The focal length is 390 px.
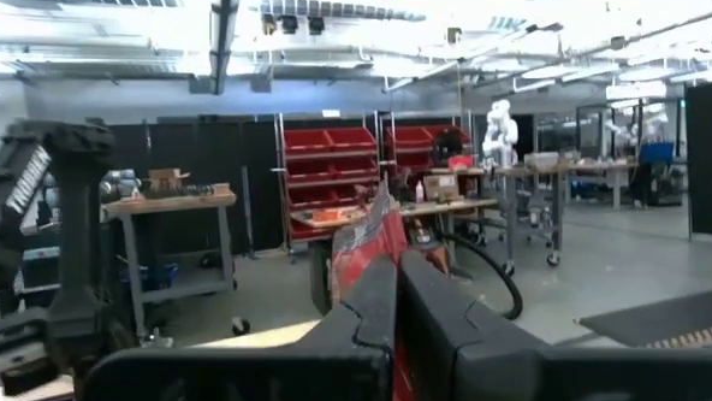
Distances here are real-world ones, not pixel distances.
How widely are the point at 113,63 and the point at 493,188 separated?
4279mm

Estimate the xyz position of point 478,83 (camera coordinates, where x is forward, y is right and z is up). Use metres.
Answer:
(5.437, 1.702, 1.626)

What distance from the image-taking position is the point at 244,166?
4377mm

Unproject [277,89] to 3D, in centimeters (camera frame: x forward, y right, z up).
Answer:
(503.2, -102.1, 143.2)

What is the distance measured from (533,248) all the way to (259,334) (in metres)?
3.92

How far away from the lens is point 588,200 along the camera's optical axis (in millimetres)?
5806

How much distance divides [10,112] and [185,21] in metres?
2.33

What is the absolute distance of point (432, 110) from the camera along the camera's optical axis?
543.9cm

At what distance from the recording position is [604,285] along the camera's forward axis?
298.7 centimetres

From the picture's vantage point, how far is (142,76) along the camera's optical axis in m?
4.64

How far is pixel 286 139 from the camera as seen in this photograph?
14.495ft

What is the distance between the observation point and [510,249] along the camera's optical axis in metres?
3.56

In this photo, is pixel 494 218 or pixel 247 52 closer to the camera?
pixel 494 218

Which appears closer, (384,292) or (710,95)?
(384,292)

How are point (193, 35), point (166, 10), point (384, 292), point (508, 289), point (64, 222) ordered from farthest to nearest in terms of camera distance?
point (193, 35) → point (166, 10) → point (508, 289) → point (64, 222) → point (384, 292)

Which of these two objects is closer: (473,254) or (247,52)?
(473,254)

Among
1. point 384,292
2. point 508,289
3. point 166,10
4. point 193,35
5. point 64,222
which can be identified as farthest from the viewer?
point 193,35

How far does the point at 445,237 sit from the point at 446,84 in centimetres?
293.1

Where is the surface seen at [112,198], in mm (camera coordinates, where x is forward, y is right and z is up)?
(2428, -1539, 15)

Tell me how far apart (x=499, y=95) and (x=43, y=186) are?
5.74m

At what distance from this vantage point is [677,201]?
5286mm

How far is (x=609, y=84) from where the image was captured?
17.769 ft

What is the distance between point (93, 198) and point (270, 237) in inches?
158.11
